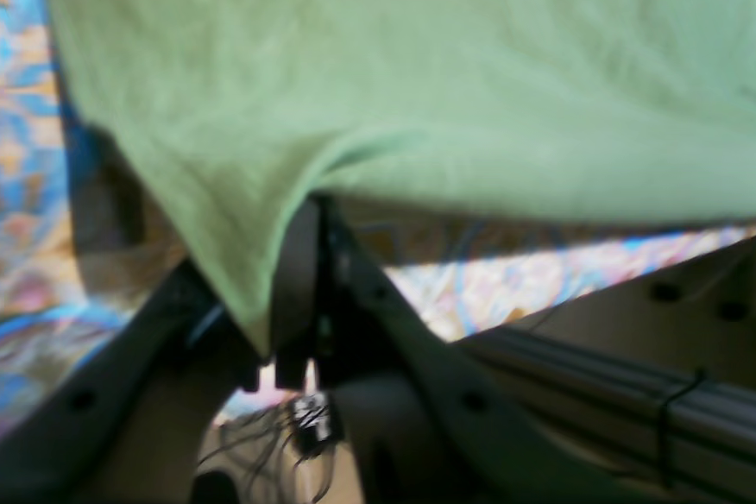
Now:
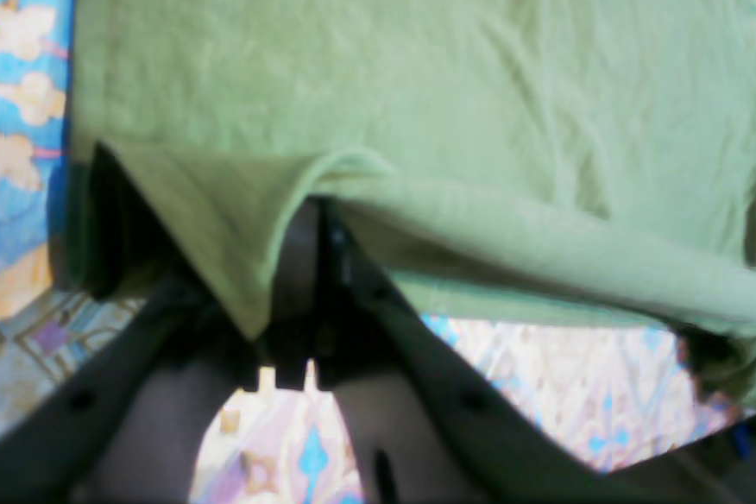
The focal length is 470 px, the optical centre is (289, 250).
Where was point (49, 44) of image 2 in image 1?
[47, 49]
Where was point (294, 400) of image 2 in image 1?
hidden
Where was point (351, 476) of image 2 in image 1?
hidden
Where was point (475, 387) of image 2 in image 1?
on the gripper
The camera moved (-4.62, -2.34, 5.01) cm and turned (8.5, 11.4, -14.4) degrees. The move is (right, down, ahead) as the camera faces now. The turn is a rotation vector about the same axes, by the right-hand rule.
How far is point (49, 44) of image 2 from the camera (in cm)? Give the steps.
Match in image 1: (47, 49)
Lens distortion: small
Without the rotation = (47, 49) rotated by (-8.5, -11.4, 14.4) degrees = (-9, 41)
Parallax in x = -9 - 49 = -58 px
Pixels from centre = -9 - 289 = -298 px
Depth = (focal length × move right - pixels from centre × move ahead) / parallax = (470 × (-4.62) - (-298) × 5.01) / (-58) = (-2171.4 - (-1492.98)) / (-58) = -678.42 / (-58) = 11.7 cm
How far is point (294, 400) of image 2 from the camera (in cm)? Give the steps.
Match in image 1: hidden, so can't triangulate
Depth ≈ 17.0 cm
